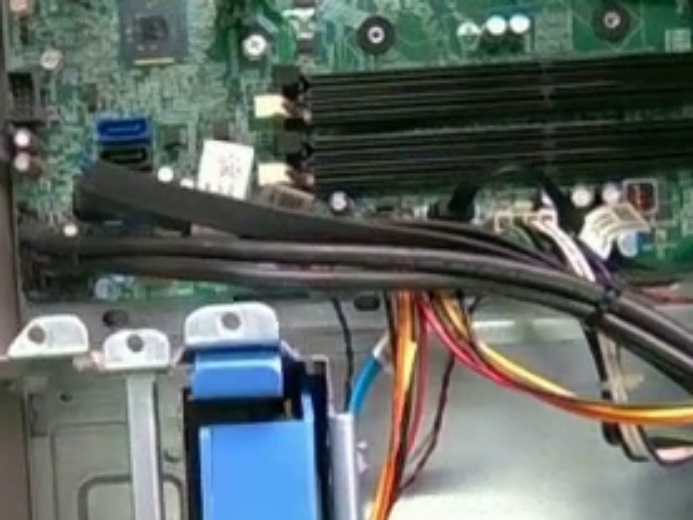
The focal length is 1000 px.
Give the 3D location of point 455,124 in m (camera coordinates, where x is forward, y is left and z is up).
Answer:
(0.330, -0.034, 0.042)

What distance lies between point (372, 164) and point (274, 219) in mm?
73

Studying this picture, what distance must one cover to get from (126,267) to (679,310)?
7.02 inches

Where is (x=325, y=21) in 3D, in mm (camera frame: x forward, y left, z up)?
(333, 8, 76)

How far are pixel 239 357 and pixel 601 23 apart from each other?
8.15 inches

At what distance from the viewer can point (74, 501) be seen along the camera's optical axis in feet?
1.07

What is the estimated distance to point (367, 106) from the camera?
326 millimetres

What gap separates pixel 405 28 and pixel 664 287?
0.12 meters

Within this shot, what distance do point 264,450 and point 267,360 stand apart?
17 mm

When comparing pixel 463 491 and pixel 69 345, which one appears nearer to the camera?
pixel 69 345

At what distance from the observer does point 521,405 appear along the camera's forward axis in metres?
0.34

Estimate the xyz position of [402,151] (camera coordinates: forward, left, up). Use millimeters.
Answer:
(324, -17, 33)

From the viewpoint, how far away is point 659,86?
0.33 m

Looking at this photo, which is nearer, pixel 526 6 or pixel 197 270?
pixel 197 270

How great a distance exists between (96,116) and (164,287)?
0.06m

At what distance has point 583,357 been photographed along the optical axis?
33.8 cm

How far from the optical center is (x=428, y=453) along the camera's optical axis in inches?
13.12

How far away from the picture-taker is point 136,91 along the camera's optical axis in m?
0.33

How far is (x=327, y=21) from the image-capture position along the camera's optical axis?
0.33 metres

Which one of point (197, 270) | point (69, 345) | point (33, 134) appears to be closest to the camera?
point (69, 345)

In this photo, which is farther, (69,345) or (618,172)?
(618,172)

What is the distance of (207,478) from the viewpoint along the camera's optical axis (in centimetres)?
17.8

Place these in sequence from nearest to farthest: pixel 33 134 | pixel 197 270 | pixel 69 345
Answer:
pixel 69 345 → pixel 197 270 → pixel 33 134
